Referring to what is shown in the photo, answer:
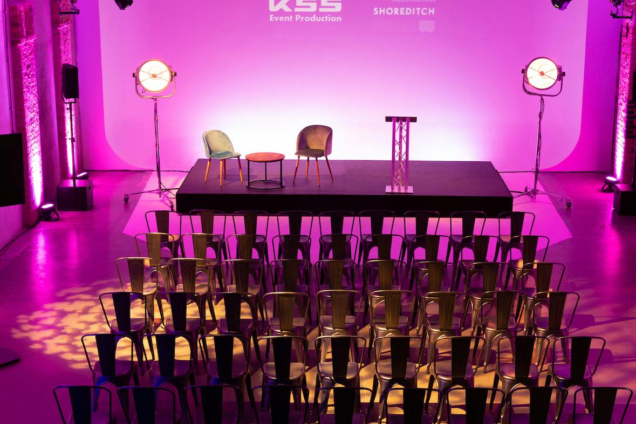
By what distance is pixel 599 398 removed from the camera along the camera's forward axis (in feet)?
20.1

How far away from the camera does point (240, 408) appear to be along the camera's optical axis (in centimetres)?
661

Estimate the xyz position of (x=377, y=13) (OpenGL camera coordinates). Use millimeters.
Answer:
(969, 3245, -14804)

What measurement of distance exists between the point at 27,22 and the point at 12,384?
6.13 m

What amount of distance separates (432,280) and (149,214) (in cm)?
573

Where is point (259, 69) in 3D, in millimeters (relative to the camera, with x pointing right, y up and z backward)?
(-971, 2380, -15143)

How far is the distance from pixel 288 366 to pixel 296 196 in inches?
225

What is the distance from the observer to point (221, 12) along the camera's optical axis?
49.0ft

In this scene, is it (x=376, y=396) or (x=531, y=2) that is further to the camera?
(x=531, y=2)

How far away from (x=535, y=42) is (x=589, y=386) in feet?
29.7

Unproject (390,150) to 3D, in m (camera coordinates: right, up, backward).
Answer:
(1.22, 1.04, -15.30)

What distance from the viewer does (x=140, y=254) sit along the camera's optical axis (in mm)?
11609

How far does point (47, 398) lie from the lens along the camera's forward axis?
7808 mm

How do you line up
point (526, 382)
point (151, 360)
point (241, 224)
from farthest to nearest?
point (241, 224)
point (151, 360)
point (526, 382)

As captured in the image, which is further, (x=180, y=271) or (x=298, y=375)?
(x=180, y=271)

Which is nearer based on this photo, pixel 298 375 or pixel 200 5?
pixel 298 375

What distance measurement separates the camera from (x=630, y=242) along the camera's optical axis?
12155 millimetres

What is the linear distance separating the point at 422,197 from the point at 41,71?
5.83 metres

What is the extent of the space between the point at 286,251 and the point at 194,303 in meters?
1.22

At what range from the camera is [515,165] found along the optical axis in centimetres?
1546

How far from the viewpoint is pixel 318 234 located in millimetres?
12672

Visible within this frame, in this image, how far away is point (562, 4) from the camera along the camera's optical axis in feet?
42.1

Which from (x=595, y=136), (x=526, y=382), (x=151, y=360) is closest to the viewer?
(x=526, y=382)
